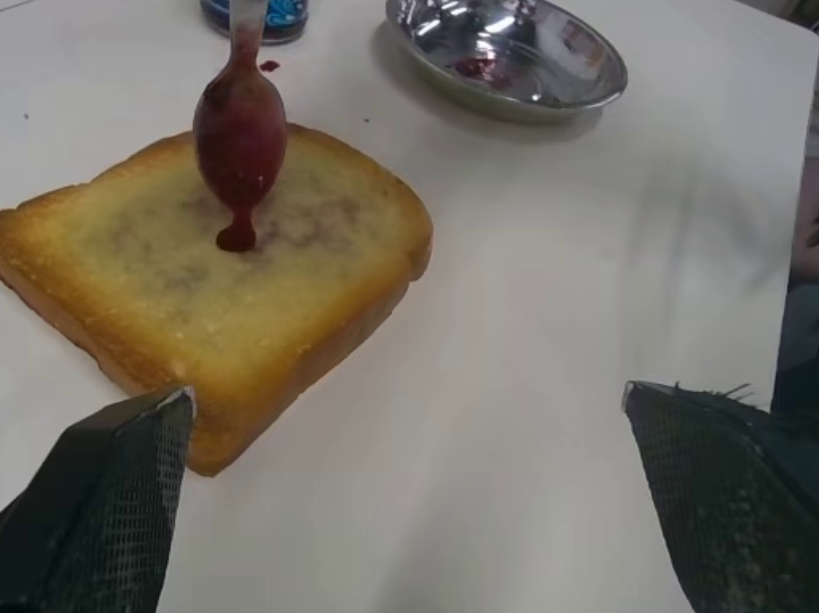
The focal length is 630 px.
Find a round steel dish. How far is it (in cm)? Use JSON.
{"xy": [502, 43], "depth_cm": 39.6}
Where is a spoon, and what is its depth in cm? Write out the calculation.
Position in the image: (241, 121)
Edges: (196, 108), (284, 108)
Apparent size = 284 - 196 = 88 px
Physical size ≈ 2.5 cm
Distance = focal length × physical size / apparent size = 630 × 2.5 / 88 = 17.9 cm
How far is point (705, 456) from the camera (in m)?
0.079
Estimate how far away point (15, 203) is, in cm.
22.9
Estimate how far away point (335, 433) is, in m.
0.196
